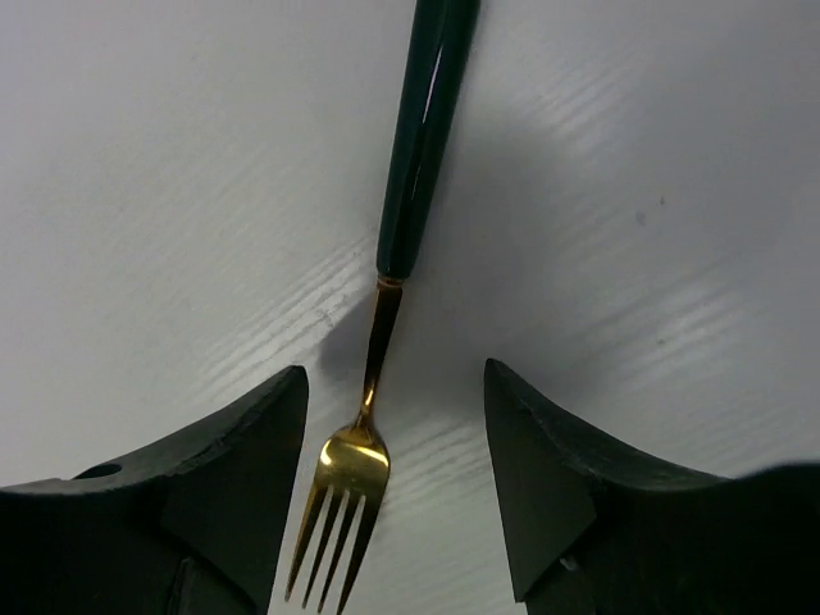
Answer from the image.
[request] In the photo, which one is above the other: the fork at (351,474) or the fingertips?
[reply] The fingertips.
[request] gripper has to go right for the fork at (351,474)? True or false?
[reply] False.
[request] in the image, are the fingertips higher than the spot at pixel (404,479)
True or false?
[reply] True.
